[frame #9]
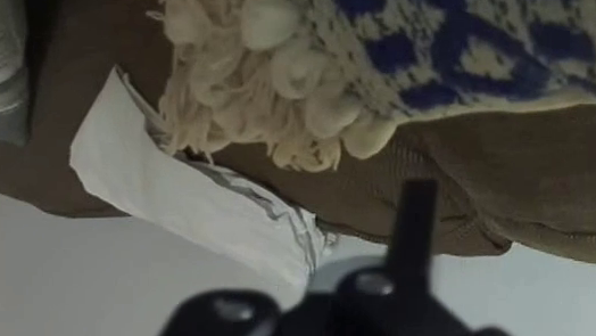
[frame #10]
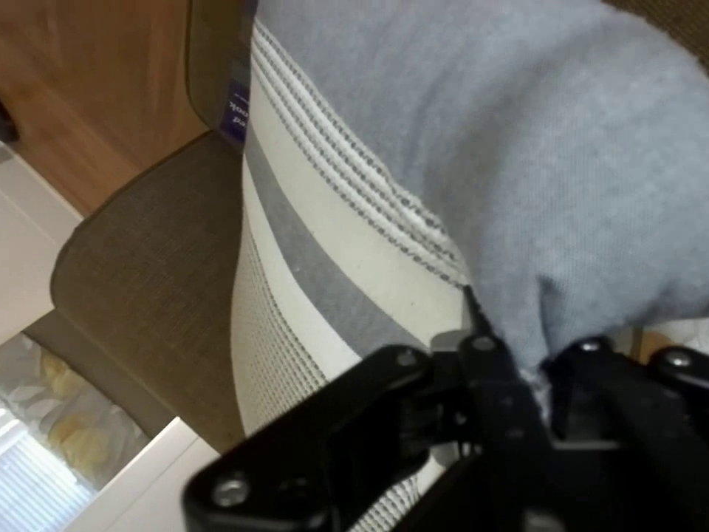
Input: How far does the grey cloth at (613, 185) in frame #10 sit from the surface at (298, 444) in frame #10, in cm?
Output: 10.8
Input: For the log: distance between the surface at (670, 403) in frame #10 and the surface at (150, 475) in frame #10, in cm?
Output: 225.3
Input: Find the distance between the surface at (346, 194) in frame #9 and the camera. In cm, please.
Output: 60.0
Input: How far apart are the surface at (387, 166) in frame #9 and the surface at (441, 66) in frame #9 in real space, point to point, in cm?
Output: 31.2
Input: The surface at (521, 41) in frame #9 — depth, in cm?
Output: 21.3
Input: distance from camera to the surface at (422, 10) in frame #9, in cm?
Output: 22.8
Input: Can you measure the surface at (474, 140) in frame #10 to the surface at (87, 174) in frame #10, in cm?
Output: 254.8
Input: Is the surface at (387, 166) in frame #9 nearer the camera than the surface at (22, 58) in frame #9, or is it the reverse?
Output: surface at (387, 166) in frame #9
